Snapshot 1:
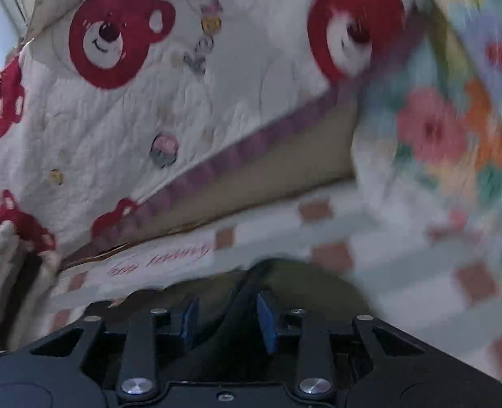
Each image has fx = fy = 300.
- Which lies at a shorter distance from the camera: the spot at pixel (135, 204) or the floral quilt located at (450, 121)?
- Between the floral quilt located at (450, 121) and the spot at pixel (135, 204), the nearer to the camera turns out to be the floral quilt located at (450, 121).
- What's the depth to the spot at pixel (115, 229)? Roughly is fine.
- The picture puts the spot at pixel (115, 229) at a depth of 70 centimeters.
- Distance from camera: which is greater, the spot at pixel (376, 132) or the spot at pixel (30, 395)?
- Of the spot at pixel (376, 132) and the spot at pixel (30, 395), the camera is farther from the spot at pixel (376, 132).
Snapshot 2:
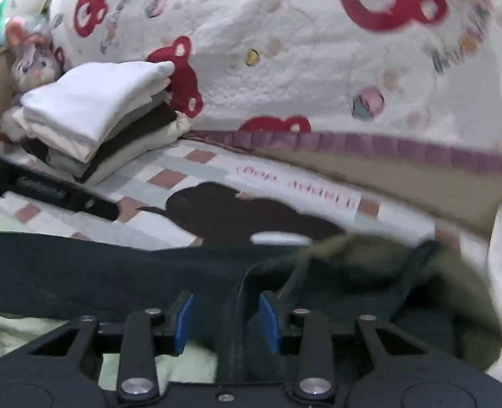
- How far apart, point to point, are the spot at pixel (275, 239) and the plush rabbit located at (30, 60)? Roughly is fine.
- The estimated distance from the plush rabbit located at (30, 60) to the spot at pixel (275, 239) is 100 centimeters.
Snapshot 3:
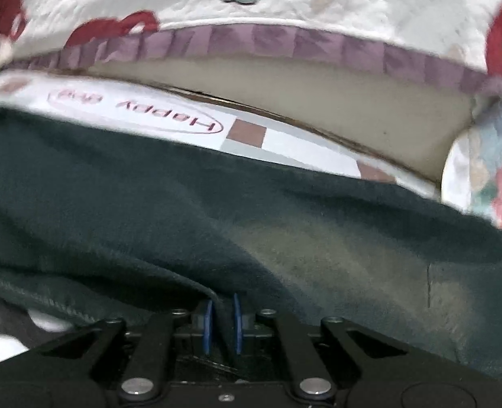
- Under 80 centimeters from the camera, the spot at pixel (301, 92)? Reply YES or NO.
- YES
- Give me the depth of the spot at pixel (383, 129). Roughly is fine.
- The spot at pixel (383, 129) is at a depth of 43 centimeters.
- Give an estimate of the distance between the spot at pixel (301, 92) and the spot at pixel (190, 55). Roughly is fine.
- In the real scene, the spot at pixel (301, 92) and the spot at pixel (190, 55) are separated by 17 centimeters, point to point.
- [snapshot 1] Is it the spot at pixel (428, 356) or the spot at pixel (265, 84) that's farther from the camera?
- When the spot at pixel (428, 356) and the spot at pixel (265, 84) are compared by camera distance, the farther is the spot at pixel (265, 84).
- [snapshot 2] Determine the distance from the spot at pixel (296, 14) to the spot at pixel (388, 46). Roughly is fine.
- The real-world distance between the spot at pixel (296, 14) and the spot at pixel (388, 46) is approximately 21 centimeters.
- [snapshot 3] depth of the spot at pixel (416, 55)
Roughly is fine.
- Looking through the camera, the spot at pixel (416, 55) is about 34 centimeters away.
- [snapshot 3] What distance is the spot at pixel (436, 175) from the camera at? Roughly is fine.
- The camera is separated from the spot at pixel (436, 175) by 45 centimeters.
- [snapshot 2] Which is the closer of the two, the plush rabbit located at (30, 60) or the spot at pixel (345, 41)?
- Comparing the plush rabbit located at (30, 60) with the spot at pixel (345, 41), the nearer to the camera is the spot at pixel (345, 41).
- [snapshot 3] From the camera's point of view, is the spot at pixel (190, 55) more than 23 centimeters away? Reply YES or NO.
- YES
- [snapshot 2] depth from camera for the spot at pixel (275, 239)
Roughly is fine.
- Along the camera's viewing axis, the spot at pixel (275, 239) is 53 centimeters out.
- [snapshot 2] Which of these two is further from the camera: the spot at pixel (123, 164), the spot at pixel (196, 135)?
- Checking the spot at pixel (123, 164) against the spot at pixel (196, 135), the farther from the camera turns out to be the spot at pixel (196, 135).
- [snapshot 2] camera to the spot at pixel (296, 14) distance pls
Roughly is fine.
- The distance from the camera to the spot at pixel (296, 14) is 57 centimeters.
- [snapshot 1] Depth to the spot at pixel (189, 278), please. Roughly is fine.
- From the lens, the spot at pixel (189, 278) is about 55 centimeters away.
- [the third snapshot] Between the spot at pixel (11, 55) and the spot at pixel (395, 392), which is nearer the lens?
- Of the spot at pixel (395, 392) and the spot at pixel (11, 55), the one in front from the camera's view is the spot at pixel (395, 392).
